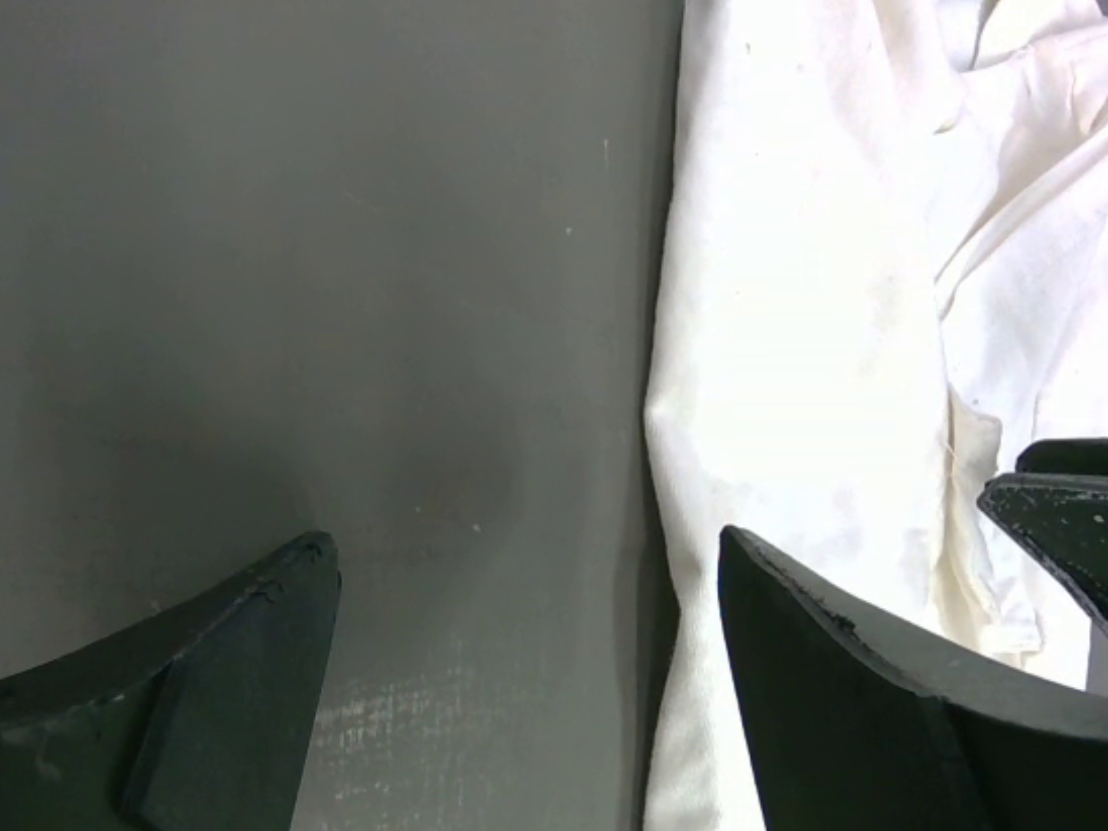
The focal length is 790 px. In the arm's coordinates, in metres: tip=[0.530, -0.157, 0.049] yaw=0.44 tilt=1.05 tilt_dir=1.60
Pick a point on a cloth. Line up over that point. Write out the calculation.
Cloth: at (896, 286)
Spot straight below the gripper: (459, 542)
Offset right in the image ≈ 0.121 m
Offset up in the image ≈ 0.066 m
Image right, in the arm's axes = (cos(yaw), sin(yaw)) = (cos(0.44), sin(0.44)) = (0.905, 0.426)
Image up, in the arm's axes = (-sin(yaw), cos(yaw)) = (-0.426, 0.905)
Move = offset right · image right + offset up · image up = 0.121 · (0.905, 0.426) + 0.066 · (-0.426, 0.905) = (0.081, 0.111) m
Goal = tip + move = (0.530, -0.157) + (0.081, 0.111) = (0.611, -0.046) m
Distance to move = √(0.081² + 0.111²) = 0.137 m
Lined up before the move (within 0.02 m)? 0.137 ≥ 0.02, so no
